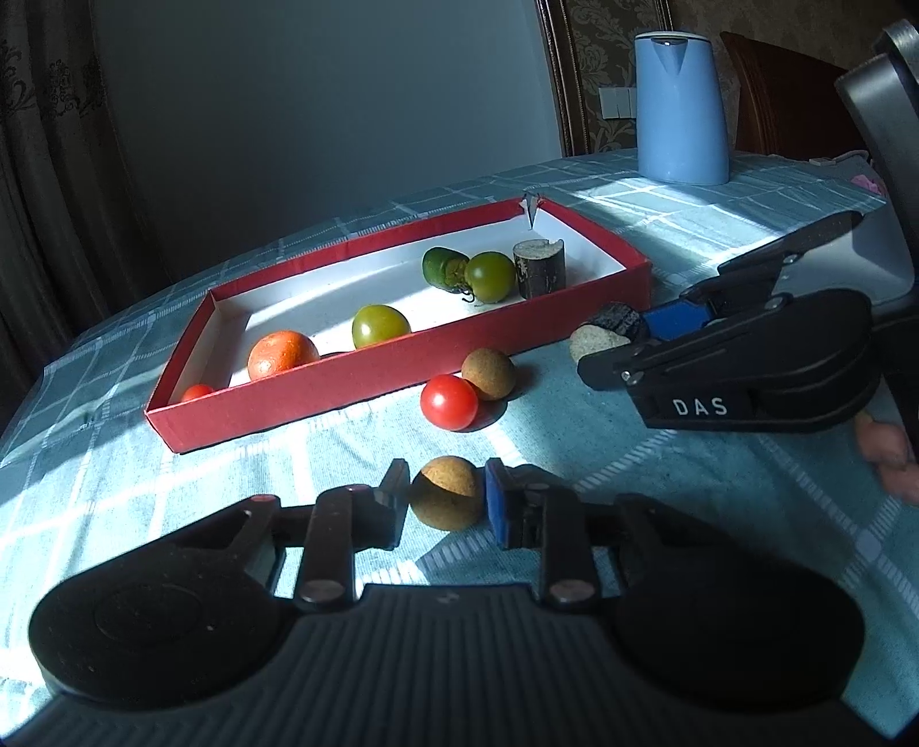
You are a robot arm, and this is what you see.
For the small red tomato @ (448, 397) versus the blue jug in the camera frame, the vertical direction is down.
Compared with the blue jug, the small red tomato @ (448, 397) is, in distance from the camera, closer.
toward the orange fruit @ (279, 351), the camera-relative depth direction for the blue jug: closer
Compared with the small red tomato @ (448, 397), the blue jug sits to the right in the photo.
the way the orange fruit @ (279, 351) has to move sideways to be horizontally centred in the shot: right.
